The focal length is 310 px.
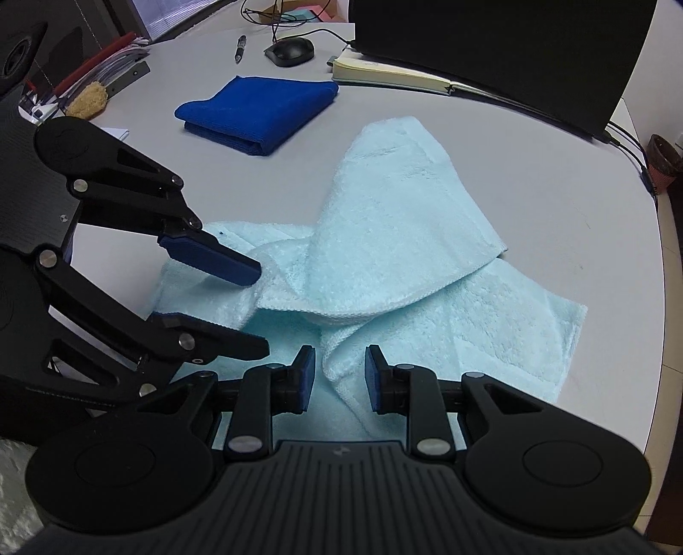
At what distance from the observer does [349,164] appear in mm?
217

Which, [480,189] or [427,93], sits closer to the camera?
[480,189]

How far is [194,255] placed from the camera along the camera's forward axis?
14.8cm

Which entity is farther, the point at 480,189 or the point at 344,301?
the point at 480,189

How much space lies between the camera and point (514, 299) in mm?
198

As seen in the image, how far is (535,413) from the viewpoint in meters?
0.060

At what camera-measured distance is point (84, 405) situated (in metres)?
0.070

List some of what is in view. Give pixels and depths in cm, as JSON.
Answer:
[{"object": "folded dark blue cloth", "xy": [261, 109], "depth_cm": 30.2}, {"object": "black laptop", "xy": [491, 56], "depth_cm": 24.8}, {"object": "notebook", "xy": [393, 75], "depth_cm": 31.2}, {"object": "mouse", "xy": [290, 51], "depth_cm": 37.7}, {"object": "pen", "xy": [240, 47], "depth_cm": 44.9}]

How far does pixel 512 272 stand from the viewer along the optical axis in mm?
207

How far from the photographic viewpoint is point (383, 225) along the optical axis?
0.188 metres

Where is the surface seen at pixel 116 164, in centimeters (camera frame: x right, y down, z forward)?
(-10.4, -5.3, 11.7)

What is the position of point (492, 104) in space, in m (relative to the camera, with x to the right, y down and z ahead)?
(0.178, -0.198, 0.297)

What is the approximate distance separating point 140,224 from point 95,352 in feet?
0.239

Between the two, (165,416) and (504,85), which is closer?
(165,416)

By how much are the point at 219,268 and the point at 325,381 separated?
0.091 m

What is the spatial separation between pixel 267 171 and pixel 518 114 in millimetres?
284

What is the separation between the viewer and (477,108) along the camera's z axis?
0.295m

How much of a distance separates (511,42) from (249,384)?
36.2 centimetres
